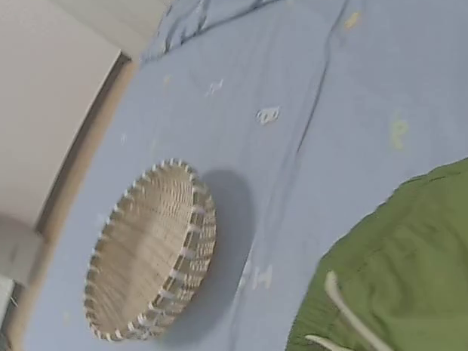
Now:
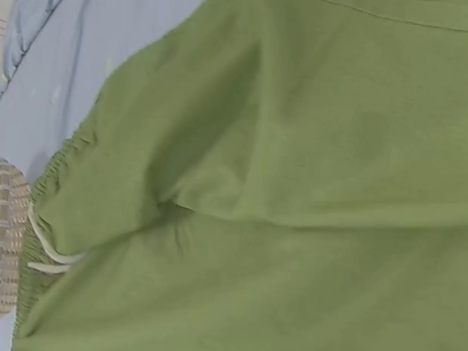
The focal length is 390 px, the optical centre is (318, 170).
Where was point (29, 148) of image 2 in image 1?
[207, 150]
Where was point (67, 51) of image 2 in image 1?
[297, 70]
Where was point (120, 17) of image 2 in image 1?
[416, 79]
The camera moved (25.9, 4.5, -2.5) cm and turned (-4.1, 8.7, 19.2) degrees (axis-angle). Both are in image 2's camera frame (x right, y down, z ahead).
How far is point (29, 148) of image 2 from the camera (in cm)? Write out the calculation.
Match in image 1: (207, 150)
Lens distortion: too large to triangulate
Depth ~ 64.8 cm
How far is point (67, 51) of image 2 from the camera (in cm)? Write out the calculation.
Match in image 1: (297, 70)
Lens distortion: too large to triangulate
Depth ~ 59.1 cm
